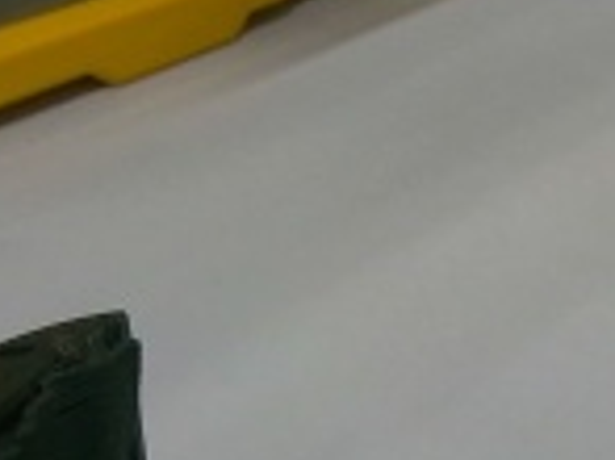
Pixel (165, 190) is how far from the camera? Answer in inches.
11.0 in
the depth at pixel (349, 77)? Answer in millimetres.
327 mm
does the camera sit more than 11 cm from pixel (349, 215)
Yes
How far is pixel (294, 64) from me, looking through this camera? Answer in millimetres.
334 mm
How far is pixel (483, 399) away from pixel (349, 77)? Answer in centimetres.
15.1 cm
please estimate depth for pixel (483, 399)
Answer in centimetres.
21.1 cm
